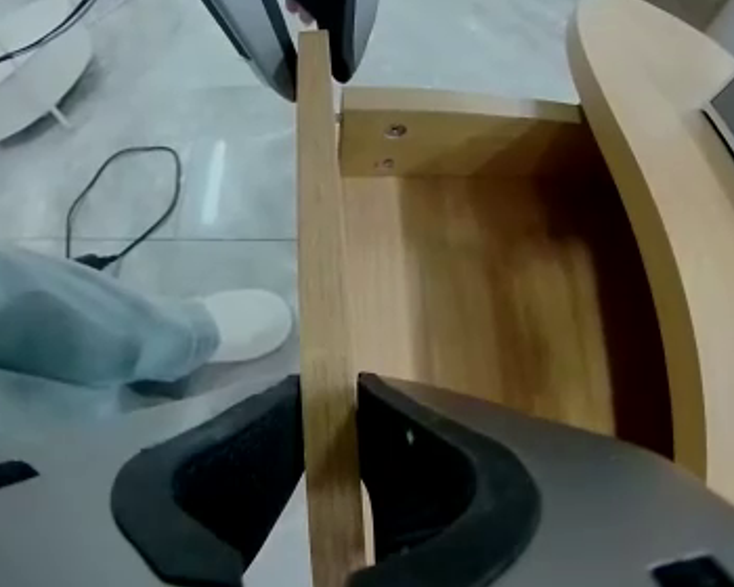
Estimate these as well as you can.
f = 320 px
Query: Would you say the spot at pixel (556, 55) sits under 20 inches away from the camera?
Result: No
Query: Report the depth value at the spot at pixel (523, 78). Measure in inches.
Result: It's 29.2 inches away.
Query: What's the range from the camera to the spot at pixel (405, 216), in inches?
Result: 7.3 inches, roughly.
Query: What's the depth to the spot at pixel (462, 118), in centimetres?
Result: It's roughly 14.5 centimetres from the lens.
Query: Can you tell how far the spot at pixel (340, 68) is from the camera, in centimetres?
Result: Maybe 14.8 centimetres.
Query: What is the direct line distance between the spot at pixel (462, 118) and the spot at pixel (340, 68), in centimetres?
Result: About 7.5 centimetres, straight-line.
